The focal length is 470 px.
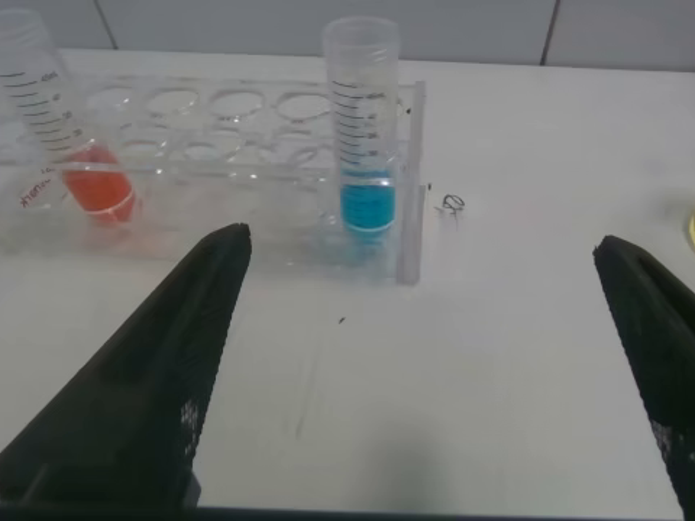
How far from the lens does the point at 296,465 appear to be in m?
0.194

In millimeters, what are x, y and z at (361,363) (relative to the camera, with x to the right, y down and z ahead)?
(7, 49, 224)

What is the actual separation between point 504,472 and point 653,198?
0.209 m

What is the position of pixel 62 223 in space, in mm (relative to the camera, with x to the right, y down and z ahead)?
(-179, -23, 309)

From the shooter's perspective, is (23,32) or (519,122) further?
(519,122)

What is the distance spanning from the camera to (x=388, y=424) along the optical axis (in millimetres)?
203

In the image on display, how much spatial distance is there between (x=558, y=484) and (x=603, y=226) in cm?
16.1

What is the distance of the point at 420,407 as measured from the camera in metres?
0.207

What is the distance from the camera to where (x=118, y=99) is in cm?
25.2

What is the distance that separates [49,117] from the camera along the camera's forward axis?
0.220 meters

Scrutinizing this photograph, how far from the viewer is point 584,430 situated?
19.3 cm

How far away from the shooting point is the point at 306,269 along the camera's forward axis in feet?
0.875

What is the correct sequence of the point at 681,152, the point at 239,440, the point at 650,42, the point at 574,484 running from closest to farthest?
the point at 574,484 → the point at 239,440 → the point at 681,152 → the point at 650,42

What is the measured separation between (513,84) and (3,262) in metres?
0.387

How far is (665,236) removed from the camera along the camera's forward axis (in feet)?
0.868

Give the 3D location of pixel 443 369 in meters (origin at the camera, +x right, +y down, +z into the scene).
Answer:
(0.046, 0.052, 0.219)

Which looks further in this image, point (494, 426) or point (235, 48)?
point (235, 48)

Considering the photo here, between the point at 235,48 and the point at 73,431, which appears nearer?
the point at 73,431

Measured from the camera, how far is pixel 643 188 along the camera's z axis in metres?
0.294

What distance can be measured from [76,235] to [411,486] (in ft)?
0.812

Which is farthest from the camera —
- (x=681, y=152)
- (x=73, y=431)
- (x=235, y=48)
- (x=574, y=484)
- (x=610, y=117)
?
(x=235, y=48)

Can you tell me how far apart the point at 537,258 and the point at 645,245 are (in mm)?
66

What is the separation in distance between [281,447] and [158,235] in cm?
15.2
